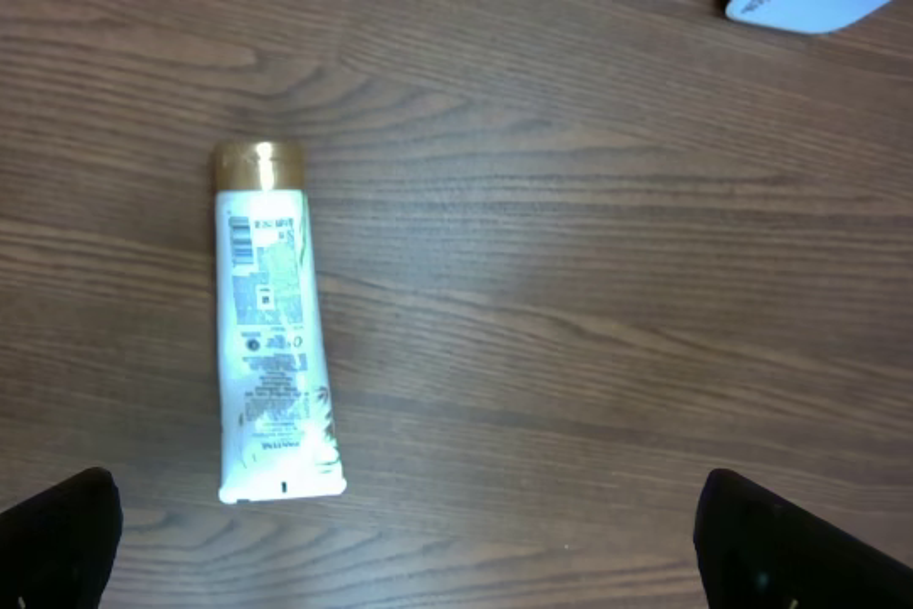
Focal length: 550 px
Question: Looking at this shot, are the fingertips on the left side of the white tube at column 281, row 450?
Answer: no

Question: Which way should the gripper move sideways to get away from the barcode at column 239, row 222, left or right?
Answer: right

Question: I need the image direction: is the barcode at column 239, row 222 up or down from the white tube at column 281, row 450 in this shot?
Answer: up

